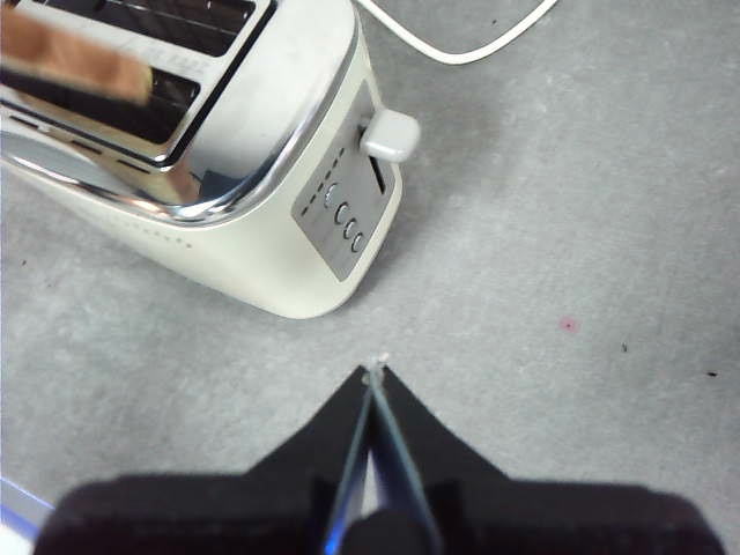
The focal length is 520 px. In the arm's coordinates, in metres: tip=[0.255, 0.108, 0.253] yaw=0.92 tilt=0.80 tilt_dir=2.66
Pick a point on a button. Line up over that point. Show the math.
Button: at (390, 137)
Where the gripper would land: (440, 468)
Gap right in the picture ≈ -0.013 m
Gap up in the picture ≈ 0.157 m
Picture right, in the arm's axes = (cos(yaw), sin(yaw)) = (cos(0.92), sin(0.92)) = (0.606, 0.796)
Picture up, in the arm's axes = (-sin(yaw), cos(yaw)) = (-0.796, 0.606)
Move = gap right · picture right + gap up · picture up = -0.013 · (0.606, 0.796) + 0.157 · (-0.796, 0.606) = (-0.133, 0.085) m
Goal = tip + move = (0.255, 0.108) + (-0.133, 0.085) = (0.122, 0.193) m
Length of the move = √((-0.133)² + 0.085²) = 0.158 m
Lined up before moving (within 0.02 m)? 0.158 ≥ 0.02, so no
